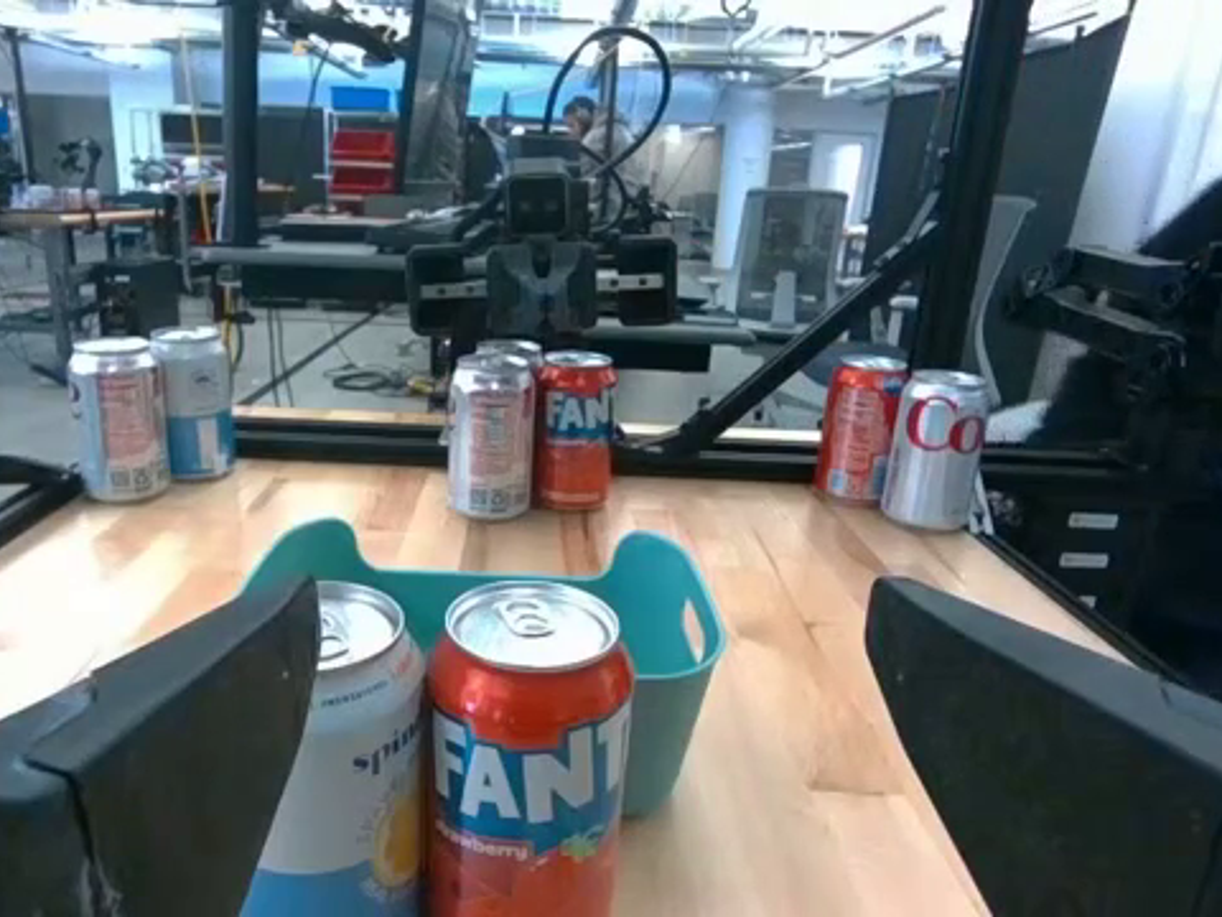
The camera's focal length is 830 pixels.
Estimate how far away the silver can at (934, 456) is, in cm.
65.4
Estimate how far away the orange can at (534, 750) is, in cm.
24.1
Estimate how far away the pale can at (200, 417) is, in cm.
68.2
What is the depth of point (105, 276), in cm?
446.3
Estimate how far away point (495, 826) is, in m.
0.23
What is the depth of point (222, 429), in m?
0.70
